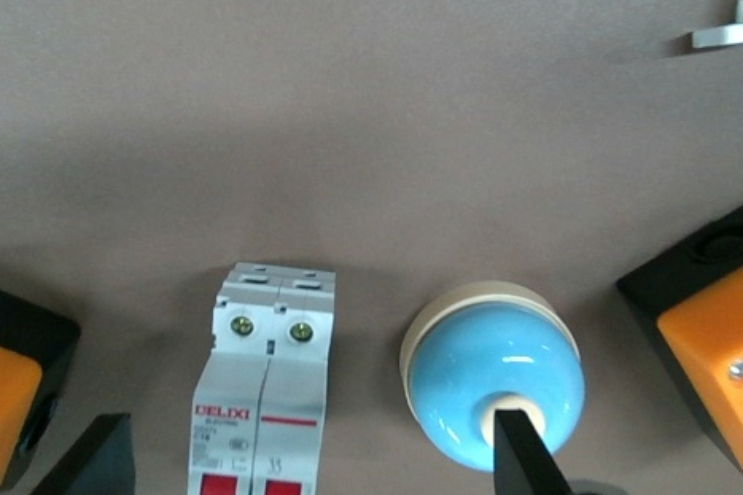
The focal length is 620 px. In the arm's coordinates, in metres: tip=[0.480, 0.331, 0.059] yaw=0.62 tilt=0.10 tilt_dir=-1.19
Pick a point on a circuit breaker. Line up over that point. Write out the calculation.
Circuit breaker: at (258, 425)
Spot straight below the gripper: (313, 416)
Error right in the picture: about -0.015 m
Error up in the picture: about -0.002 m
Picture right, in the arm's axes = (cos(yaw), sin(yaw)) = (cos(0.62), sin(0.62)) = (0.814, 0.581)
Picture up, in the arm's axes = (-sin(yaw), cos(yaw)) = (-0.581, 0.814)
Move = error right * picture right + error up * picture up = -0.015 * (0.814, 0.581) + (-0.002) * (-0.581, 0.814) = (-0.011, -0.010) m
New position = tip + move = (0.480, 0.331) + (-0.011, -0.010) = (0.469, 0.321) m
Distance to move = sqrt((-0.011)^2 + (-0.010)^2) = 0.015 m
Already lined up (within 0.02 m)? 0.015 < 0.02, so yes
